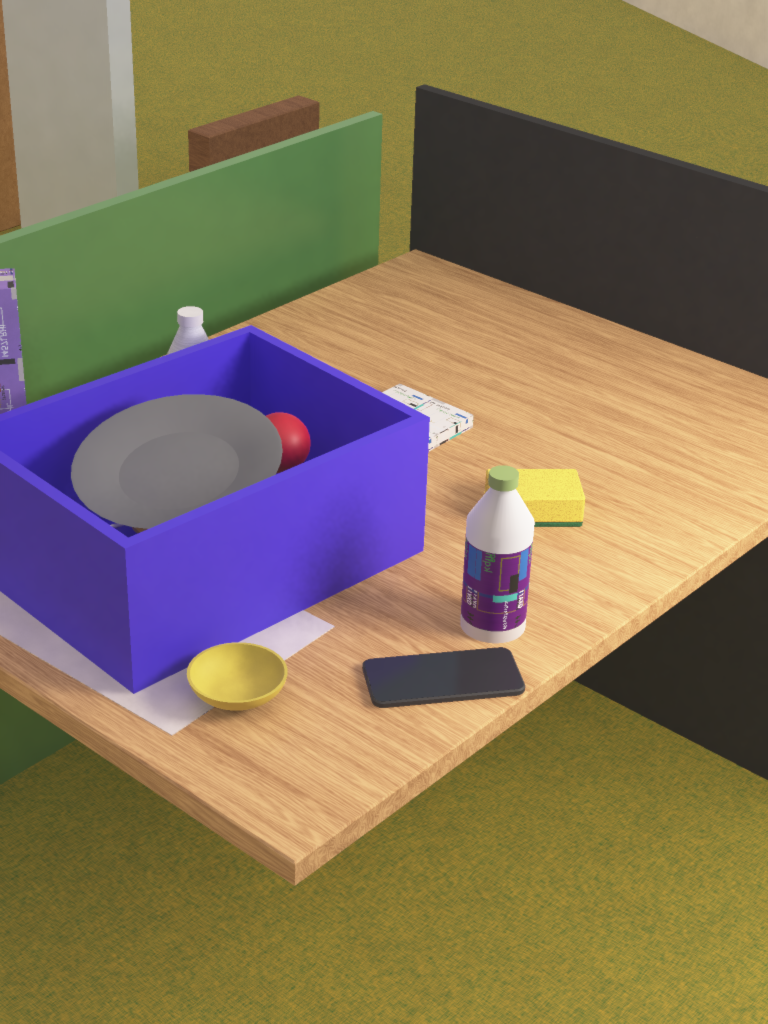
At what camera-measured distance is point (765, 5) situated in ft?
18.57

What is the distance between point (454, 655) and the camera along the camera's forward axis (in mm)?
1760

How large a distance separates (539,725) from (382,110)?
297.8cm

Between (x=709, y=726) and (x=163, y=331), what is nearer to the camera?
(x=163, y=331)

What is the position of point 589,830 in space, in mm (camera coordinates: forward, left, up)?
(2502, -298, -461)

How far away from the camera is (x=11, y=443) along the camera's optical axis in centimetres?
183.9

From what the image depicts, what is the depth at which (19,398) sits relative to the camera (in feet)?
6.29

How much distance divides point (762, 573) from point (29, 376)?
1.06 m

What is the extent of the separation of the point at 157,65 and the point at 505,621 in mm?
4168

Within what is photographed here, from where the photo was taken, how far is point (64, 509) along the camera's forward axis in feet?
5.50

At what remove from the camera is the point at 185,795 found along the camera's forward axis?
5.202 ft

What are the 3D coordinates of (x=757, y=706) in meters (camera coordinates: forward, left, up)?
(2.567, -0.555, -0.289)

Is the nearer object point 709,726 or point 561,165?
point 561,165

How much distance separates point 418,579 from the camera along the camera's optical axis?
6.208ft

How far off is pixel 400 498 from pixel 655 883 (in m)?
0.84

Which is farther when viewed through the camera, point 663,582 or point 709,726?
point 709,726

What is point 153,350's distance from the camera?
2.46 m
